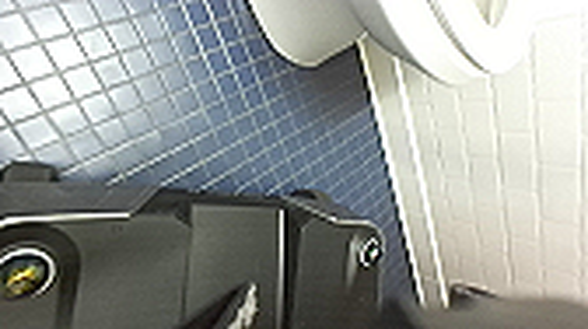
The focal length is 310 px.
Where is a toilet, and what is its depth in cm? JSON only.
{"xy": [460, 36], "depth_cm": 42.8}
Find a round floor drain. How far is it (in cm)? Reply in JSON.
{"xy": [26, 264], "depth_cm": 30.6}
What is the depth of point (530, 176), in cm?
74.0
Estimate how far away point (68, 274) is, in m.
0.33
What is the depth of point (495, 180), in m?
0.81
